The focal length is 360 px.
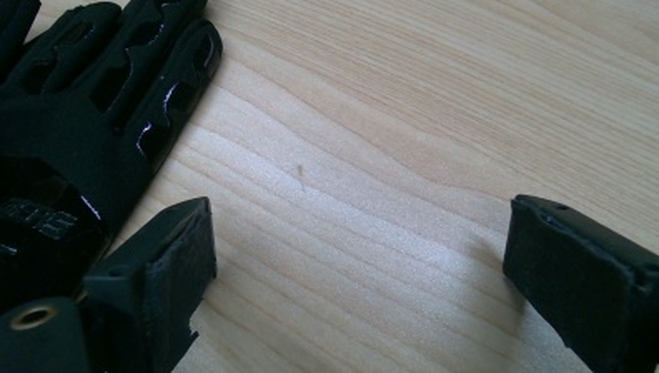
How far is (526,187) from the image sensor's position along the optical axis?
0.115 meters

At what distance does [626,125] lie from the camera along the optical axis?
127 mm

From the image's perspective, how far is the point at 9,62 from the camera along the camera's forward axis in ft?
0.403

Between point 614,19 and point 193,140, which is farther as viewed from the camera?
point 614,19

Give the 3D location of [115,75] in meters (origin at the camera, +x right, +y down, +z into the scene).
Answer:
(-0.070, -0.036, 0.118)

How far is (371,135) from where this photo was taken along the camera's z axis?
0.124 m

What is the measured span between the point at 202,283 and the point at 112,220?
36 millimetres

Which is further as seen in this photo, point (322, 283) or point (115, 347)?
point (322, 283)

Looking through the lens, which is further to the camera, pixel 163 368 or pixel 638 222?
pixel 638 222

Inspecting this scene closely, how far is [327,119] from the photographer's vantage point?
128mm

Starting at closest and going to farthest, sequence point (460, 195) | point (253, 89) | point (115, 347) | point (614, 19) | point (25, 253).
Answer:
point (115, 347), point (25, 253), point (460, 195), point (253, 89), point (614, 19)

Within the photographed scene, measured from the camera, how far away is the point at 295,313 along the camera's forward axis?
0.312 feet

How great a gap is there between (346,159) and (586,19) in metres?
0.127

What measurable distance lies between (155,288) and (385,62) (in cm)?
11.6

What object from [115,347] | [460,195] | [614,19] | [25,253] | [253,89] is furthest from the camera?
[614,19]

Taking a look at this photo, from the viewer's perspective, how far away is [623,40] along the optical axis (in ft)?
0.488

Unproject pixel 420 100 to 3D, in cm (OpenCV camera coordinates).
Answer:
(3.3, -3.1, 13.2)

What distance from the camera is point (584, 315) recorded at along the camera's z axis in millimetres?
65

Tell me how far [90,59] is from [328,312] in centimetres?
11.5

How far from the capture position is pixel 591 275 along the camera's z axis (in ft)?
0.209

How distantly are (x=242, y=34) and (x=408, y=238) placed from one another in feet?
0.352

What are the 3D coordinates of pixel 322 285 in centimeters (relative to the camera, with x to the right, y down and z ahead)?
(-0.2, 2.7, 9.9)

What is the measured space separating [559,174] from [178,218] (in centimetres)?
11.5
